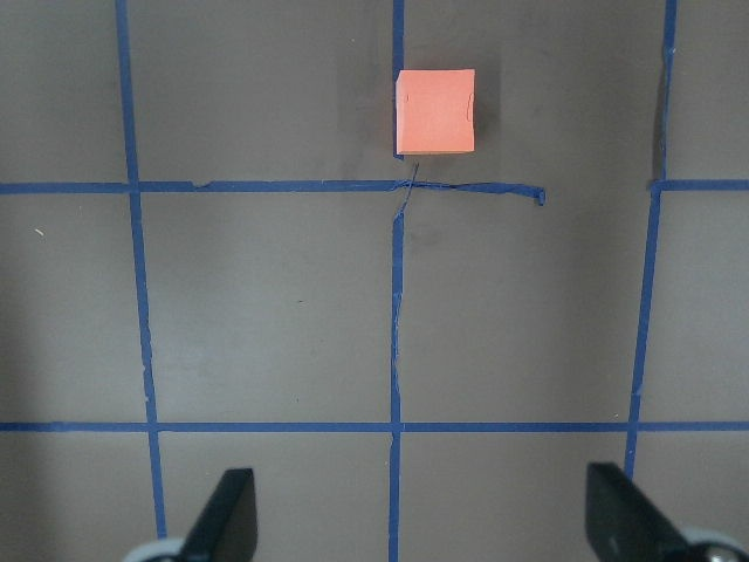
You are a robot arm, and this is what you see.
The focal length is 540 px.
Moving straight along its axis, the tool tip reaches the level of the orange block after 289 millimeters.
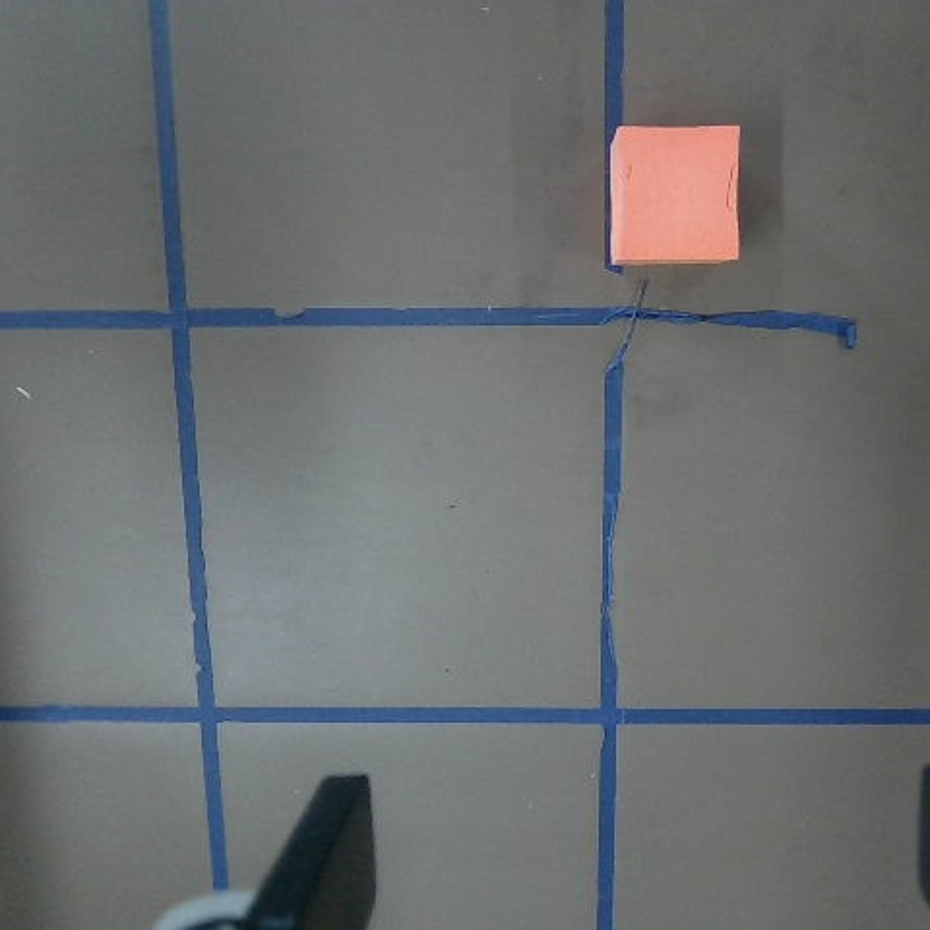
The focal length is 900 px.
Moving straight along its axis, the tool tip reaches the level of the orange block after 291 millimeters.
